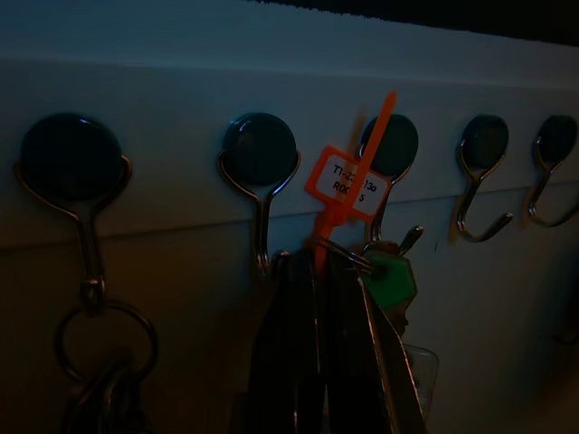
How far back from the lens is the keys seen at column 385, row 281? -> 4.3 in, roughly.
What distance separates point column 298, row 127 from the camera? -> Roughly 4.1 in.
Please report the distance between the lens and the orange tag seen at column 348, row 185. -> About 4.4 in.
